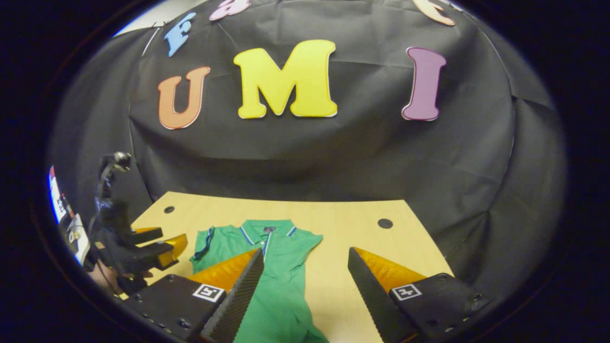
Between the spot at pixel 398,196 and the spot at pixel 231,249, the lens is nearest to the spot at pixel 231,249.
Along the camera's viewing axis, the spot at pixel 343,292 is 0.302m out.
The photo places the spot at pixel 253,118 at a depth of 0.573m.
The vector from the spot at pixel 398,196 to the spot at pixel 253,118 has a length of 0.675m.
